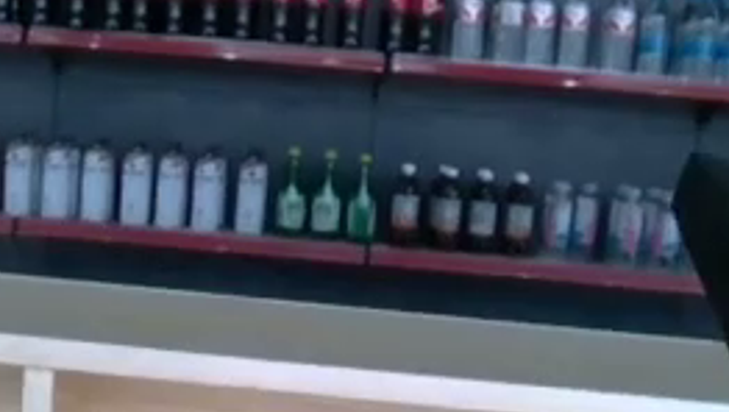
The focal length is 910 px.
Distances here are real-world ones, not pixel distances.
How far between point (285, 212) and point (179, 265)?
29.3 centimetres

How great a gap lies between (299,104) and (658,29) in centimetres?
75.6

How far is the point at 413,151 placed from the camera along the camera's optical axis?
81.45 inches

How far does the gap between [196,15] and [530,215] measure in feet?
2.615

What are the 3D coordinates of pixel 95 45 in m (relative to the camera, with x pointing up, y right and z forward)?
(0.329, -0.554, 1.817)

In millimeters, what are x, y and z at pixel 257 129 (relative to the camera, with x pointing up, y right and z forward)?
(175, -251, 2067)

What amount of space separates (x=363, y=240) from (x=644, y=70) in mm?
650

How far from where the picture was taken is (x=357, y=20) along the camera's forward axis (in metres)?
1.867

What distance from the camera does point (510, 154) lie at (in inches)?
81.24

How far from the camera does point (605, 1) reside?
6.182ft

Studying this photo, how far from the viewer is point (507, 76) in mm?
1828

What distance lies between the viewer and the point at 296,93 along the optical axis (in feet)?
6.697

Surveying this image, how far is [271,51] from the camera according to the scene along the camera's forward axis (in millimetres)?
1826

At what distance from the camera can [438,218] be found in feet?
6.234

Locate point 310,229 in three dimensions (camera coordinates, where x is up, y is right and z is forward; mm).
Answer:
(-51, -121, 1923)

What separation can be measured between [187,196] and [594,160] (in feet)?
2.932

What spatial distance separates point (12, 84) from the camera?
6.633ft

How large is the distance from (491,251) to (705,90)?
517 mm
